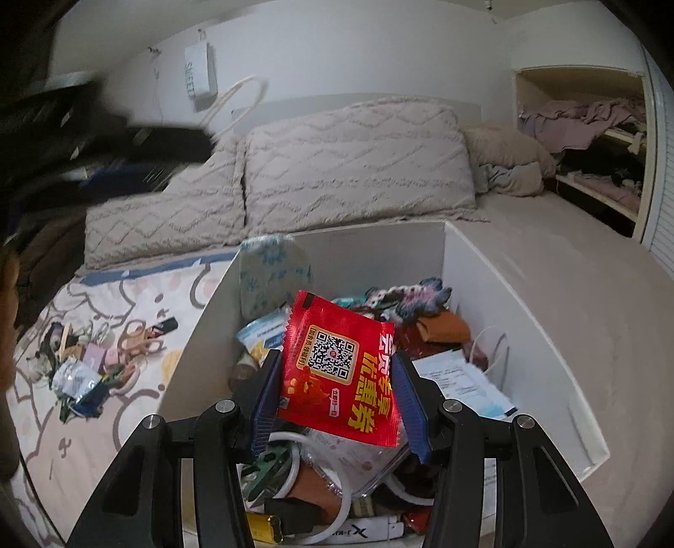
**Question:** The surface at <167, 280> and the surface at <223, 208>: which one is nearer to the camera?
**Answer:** the surface at <167, 280>

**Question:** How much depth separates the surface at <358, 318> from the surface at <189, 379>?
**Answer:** 3.1 centimeters

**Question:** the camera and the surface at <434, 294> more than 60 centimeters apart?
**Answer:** no

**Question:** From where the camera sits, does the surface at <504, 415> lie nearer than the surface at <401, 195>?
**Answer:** yes

